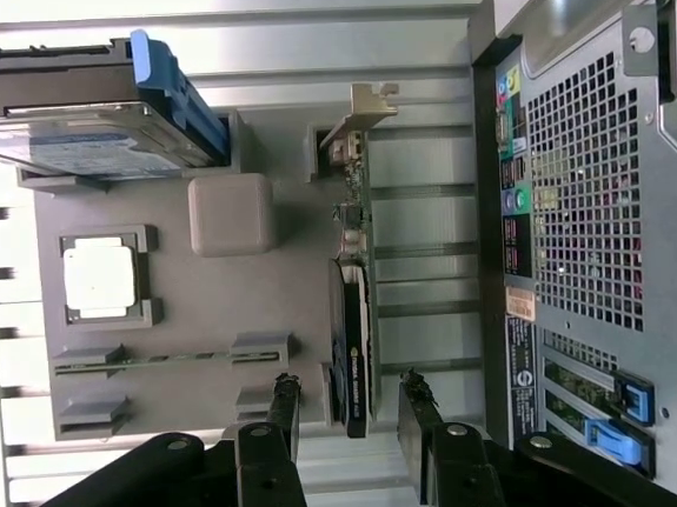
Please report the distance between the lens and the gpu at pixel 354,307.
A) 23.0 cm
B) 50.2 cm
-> A
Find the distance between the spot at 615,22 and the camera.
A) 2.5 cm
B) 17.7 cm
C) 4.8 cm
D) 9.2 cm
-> B
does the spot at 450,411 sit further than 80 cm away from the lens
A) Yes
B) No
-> B
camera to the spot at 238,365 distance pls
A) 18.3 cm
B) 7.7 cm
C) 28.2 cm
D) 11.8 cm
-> C
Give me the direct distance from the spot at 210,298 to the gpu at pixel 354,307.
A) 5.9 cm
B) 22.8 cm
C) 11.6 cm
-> C
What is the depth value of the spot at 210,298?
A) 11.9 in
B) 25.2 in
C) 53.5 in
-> A
